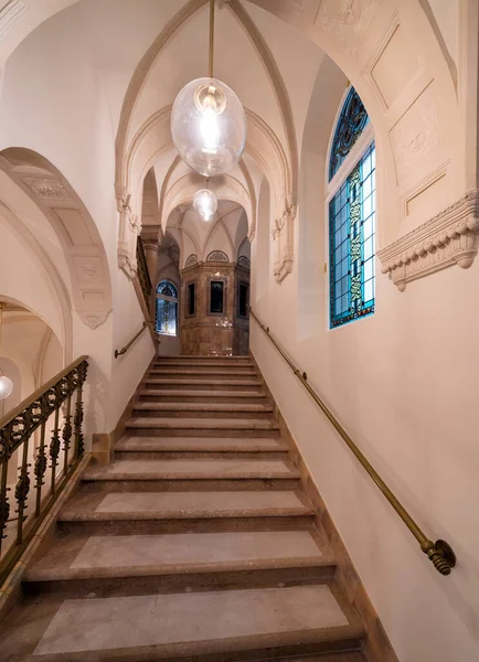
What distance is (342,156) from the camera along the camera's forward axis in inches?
111

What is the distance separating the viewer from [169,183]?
18.9 ft

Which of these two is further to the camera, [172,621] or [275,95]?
[275,95]

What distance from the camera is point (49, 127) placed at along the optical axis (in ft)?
6.50

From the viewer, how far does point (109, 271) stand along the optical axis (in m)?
3.02

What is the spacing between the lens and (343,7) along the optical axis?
1.56 metres

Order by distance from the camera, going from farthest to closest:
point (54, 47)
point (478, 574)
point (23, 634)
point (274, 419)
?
1. point (274, 419)
2. point (54, 47)
3. point (23, 634)
4. point (478, 574)

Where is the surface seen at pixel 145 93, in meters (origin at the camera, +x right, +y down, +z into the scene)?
(-0.97, -2.44, 3.29)

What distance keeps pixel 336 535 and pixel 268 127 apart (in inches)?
157

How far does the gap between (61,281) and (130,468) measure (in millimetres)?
1973

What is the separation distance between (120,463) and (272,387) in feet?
6.50

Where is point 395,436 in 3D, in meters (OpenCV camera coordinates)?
(0.76, 0.51, 1.55)

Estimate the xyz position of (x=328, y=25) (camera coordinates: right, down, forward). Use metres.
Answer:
(0.46, -1.59, 1.67)

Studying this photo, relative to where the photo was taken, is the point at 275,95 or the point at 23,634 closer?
the point at 23,634

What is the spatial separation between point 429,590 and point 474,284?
4.02ft

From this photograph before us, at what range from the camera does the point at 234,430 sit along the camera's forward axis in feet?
11.6

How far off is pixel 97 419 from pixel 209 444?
1089 millimetres

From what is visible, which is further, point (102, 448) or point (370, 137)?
point (102, 448)

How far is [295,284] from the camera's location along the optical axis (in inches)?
127

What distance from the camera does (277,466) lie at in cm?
296

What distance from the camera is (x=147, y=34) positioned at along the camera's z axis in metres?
2.85

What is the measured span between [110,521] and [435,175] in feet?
9.11

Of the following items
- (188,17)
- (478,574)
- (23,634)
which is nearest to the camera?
(478,574)
